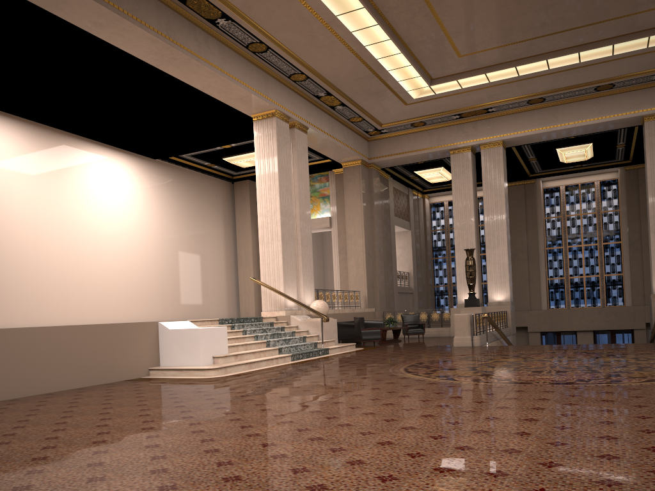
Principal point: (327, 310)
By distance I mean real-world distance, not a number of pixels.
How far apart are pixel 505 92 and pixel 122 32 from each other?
11195mm

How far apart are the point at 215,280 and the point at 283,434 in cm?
1734

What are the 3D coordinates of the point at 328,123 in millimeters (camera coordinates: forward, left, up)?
(17384, -30, 5755)

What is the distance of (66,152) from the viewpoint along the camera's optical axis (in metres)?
15.6

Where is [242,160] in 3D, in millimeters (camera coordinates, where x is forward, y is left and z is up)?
(19218, 2912, 5096)

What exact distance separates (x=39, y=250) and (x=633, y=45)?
15992mm

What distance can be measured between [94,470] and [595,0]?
535 inches

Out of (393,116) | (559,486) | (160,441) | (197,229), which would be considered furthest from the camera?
(197,229)

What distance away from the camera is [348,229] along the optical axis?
20.1 meters

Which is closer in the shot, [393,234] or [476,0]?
[476,0]

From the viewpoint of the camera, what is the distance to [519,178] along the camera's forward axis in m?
24.1

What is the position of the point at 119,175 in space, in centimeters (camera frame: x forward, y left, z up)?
(1728, 637, 413)

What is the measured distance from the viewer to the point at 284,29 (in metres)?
12.5

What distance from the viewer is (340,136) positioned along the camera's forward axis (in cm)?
1817

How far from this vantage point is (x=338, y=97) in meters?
16.4

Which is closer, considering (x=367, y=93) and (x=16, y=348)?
(x=16, y=348)

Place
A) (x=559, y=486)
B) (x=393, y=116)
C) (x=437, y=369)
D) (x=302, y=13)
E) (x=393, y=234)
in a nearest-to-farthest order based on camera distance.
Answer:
(x=559, y=486)
(x=437, y=369)
(x=302, y=13)
(x=393, y=116)
(x=393, y=234)

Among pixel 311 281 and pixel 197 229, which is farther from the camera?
pixel 197 229

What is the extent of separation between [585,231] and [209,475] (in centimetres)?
2415

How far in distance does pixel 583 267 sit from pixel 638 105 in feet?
28.9

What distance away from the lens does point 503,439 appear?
4.01 meters

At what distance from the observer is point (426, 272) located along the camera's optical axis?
26476 mm

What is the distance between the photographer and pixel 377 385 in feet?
23.8
